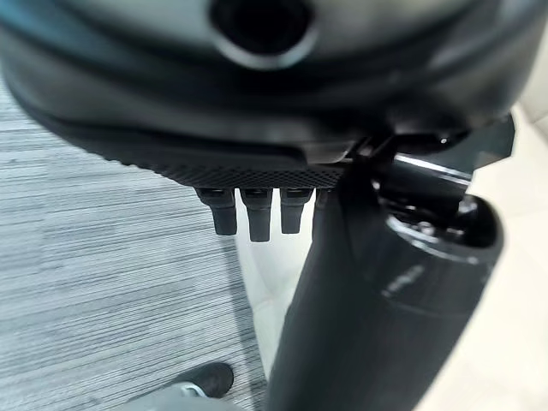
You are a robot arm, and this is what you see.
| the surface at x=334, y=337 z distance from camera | 0.072 m |
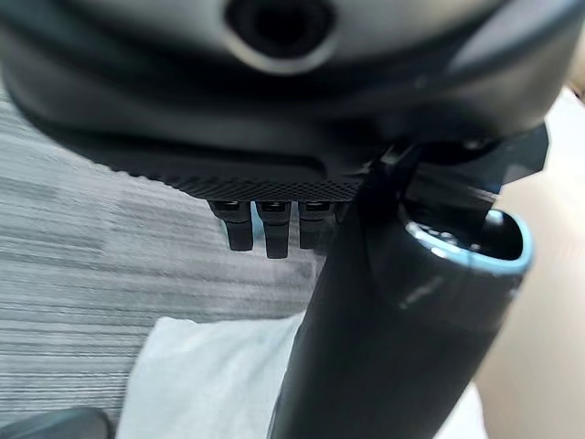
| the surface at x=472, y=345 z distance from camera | 0.069 m |
